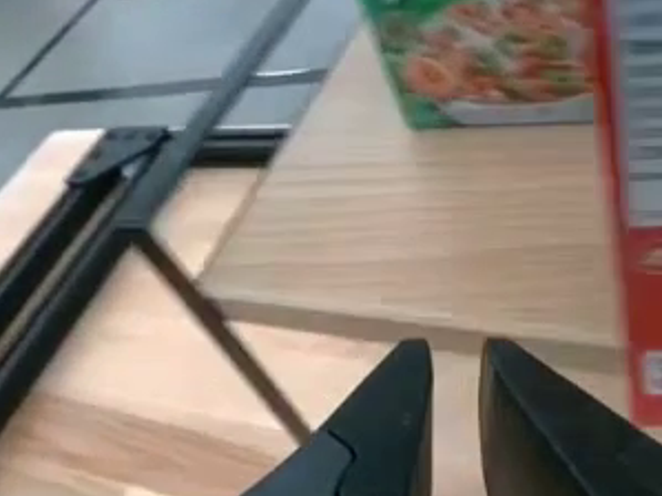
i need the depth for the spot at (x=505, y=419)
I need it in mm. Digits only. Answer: 87
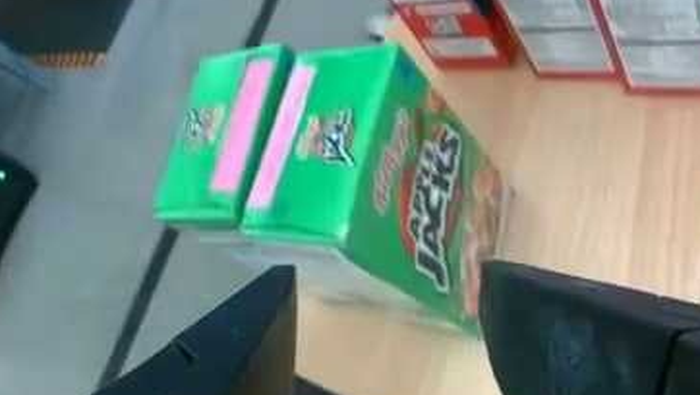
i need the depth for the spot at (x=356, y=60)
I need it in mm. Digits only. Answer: 213
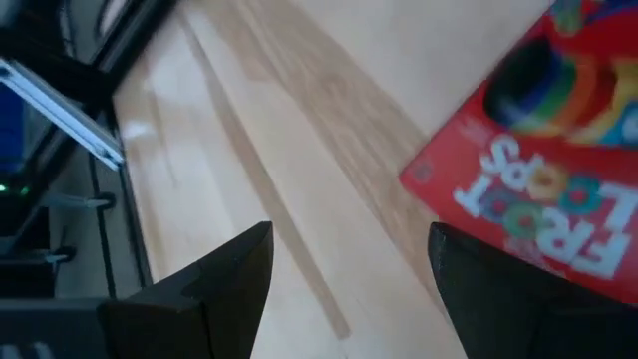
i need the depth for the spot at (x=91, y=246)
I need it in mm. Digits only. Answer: 2046
